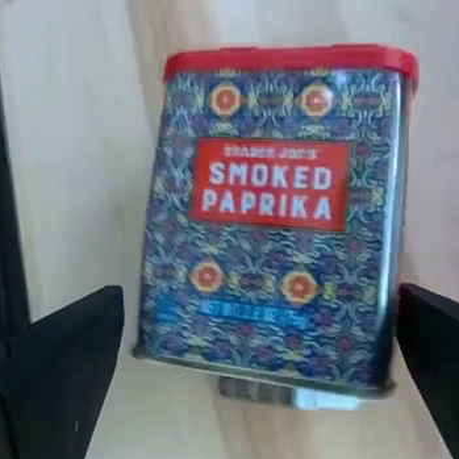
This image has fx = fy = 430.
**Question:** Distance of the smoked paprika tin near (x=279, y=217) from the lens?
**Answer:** 100 mm

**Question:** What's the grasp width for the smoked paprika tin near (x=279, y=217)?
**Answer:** 61 mm

